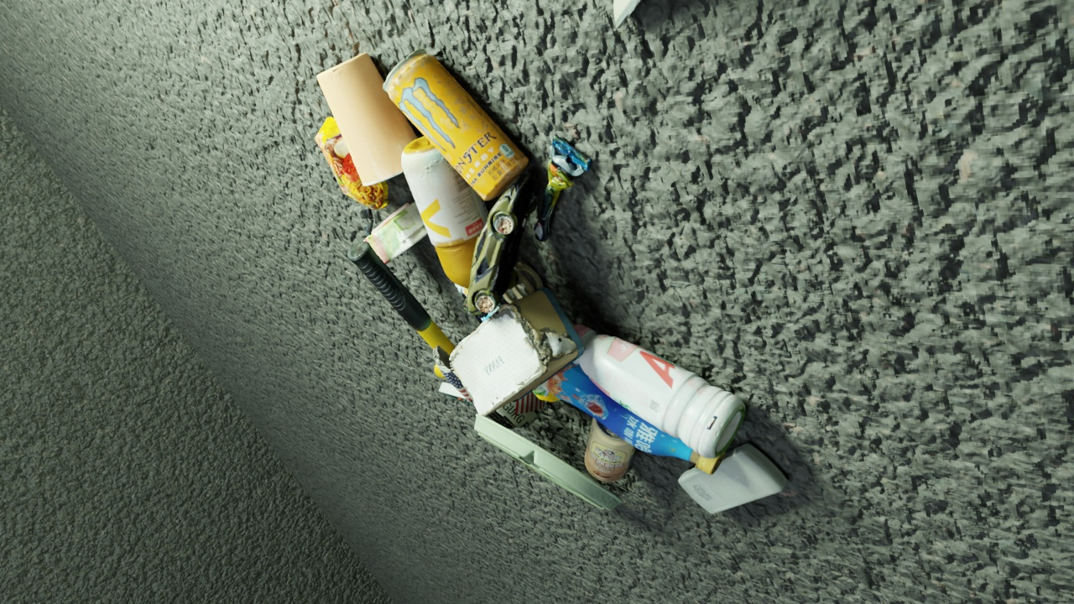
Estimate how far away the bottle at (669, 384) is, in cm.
78.3
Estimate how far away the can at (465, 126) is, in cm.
72.9
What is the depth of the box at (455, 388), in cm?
102.1
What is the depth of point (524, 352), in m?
0.811
